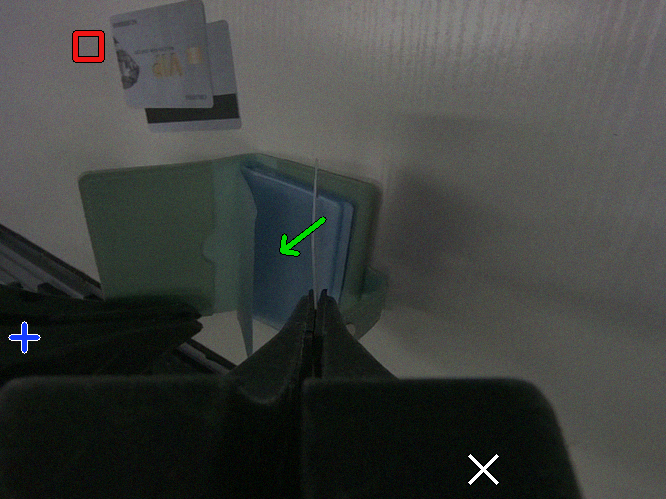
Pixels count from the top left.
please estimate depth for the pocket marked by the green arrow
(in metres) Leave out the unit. 0.214
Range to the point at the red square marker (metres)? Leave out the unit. 0.272
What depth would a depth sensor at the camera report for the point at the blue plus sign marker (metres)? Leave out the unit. 0.182
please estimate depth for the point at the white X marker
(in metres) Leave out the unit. 0.029
